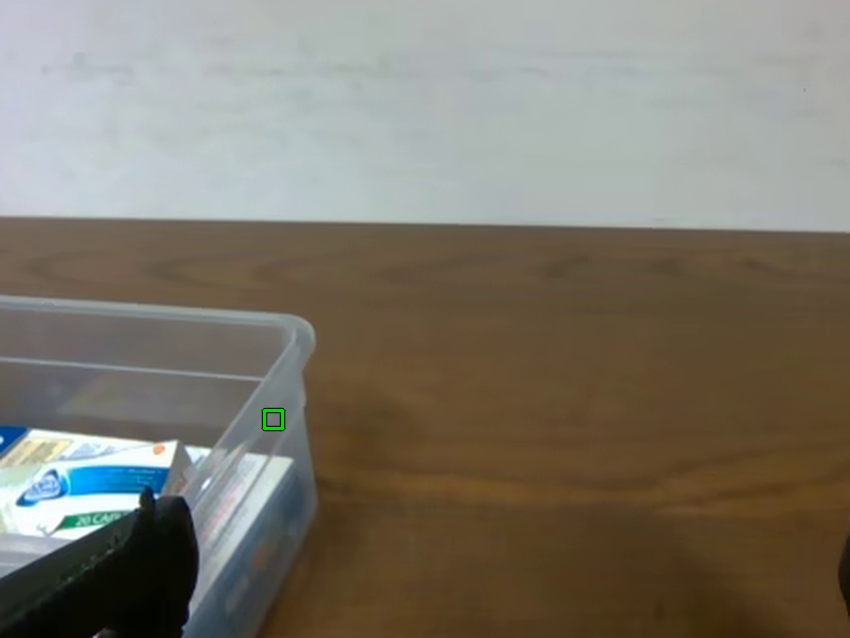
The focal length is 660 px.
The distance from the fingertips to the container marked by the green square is 19.4 cm.
